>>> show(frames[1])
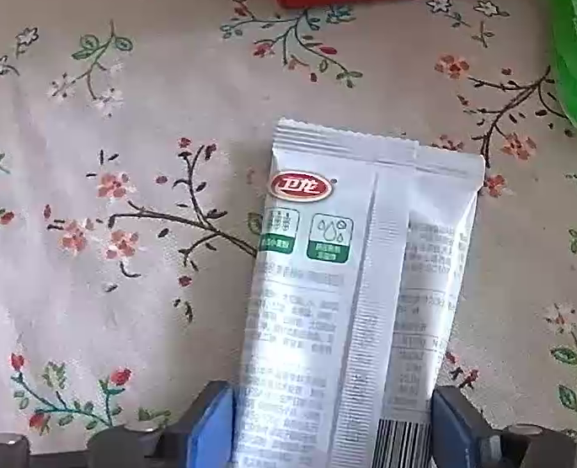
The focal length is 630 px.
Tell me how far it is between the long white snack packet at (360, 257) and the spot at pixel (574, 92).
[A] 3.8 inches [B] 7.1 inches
A
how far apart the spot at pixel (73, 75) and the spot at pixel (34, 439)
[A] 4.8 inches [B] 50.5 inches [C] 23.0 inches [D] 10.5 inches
A
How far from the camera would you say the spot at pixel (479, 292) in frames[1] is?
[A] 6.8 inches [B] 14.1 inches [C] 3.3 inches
A
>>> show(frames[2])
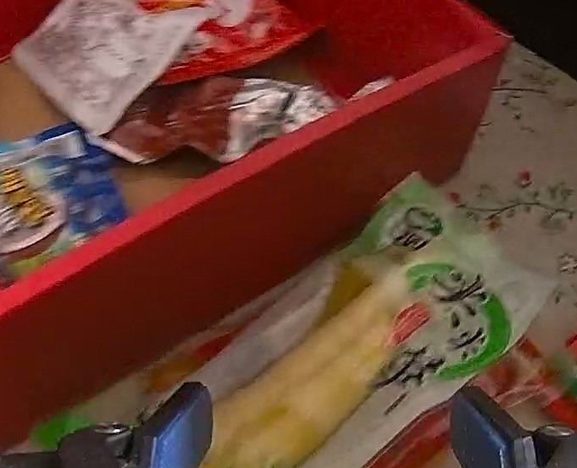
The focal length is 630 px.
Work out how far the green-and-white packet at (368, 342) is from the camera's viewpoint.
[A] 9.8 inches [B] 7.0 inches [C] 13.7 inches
B
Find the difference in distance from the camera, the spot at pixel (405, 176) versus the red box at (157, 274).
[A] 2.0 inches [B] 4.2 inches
A
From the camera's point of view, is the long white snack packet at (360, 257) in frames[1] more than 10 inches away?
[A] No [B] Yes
A
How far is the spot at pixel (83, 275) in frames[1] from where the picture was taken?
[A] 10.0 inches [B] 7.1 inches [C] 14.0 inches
B
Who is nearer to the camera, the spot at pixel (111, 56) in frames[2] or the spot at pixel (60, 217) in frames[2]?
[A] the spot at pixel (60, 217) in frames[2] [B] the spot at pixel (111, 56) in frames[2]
A
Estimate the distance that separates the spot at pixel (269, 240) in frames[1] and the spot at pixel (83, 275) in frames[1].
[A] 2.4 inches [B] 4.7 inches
A
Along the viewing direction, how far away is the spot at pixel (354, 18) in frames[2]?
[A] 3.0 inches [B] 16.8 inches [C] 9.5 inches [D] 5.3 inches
C
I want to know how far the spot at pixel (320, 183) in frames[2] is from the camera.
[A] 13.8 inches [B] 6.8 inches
B
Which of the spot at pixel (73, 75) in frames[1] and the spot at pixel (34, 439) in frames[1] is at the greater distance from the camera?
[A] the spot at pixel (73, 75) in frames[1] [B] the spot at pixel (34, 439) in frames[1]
A
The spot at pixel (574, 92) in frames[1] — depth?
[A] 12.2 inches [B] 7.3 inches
B
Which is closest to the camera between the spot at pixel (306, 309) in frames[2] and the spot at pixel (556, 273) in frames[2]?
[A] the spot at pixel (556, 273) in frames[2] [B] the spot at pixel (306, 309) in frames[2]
B
